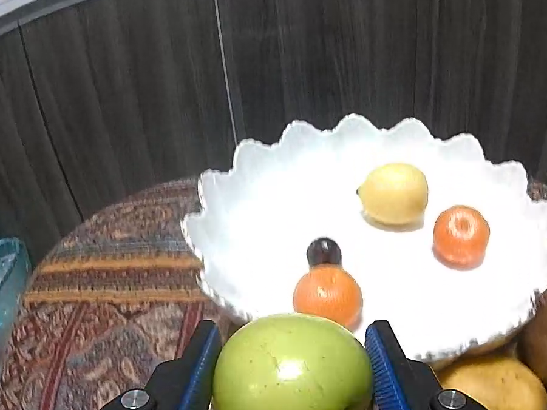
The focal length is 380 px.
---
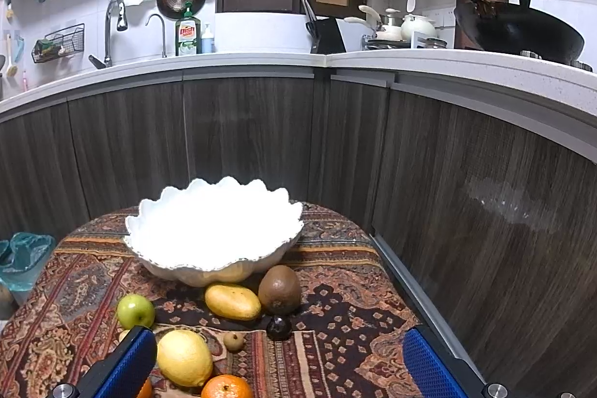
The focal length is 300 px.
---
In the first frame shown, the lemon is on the right.
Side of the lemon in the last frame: left.
